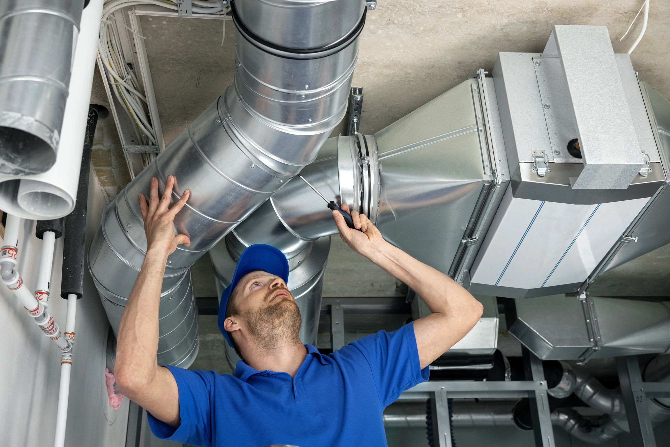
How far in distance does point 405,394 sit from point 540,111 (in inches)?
62.3

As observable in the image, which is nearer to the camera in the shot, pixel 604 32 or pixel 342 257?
pixel 604 32

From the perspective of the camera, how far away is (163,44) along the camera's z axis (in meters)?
1.74

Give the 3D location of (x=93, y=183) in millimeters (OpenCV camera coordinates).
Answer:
(-906, -151, 2188)

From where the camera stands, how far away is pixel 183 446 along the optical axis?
390cm

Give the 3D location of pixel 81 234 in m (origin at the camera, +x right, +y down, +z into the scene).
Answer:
(-0.78, 0.03, 1.79)

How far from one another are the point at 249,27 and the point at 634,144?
1.07 m

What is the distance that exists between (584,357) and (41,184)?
105 inches

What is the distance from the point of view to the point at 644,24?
1.64m

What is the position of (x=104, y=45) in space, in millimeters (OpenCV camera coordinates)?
(-632, -487, 1598)

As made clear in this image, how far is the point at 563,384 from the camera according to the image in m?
3.23

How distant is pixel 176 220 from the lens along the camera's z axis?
1.57 meters

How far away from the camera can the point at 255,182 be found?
1.51 meters

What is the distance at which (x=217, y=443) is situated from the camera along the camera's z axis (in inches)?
49.2

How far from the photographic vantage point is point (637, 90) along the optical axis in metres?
1.76

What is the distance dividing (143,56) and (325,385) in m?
1.09

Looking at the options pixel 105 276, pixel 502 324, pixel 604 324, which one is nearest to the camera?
pixel 105 276

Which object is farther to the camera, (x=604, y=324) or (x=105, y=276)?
(x=604, y=324)

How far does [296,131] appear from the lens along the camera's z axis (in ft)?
4.56

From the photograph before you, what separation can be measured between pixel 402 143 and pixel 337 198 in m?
0.27

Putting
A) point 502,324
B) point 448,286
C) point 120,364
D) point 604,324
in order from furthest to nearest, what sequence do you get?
point 502,324, point 604,324, point 448,286, point 120,364

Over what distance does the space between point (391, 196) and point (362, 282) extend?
1.36 meters

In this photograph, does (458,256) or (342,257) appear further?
(342,257)
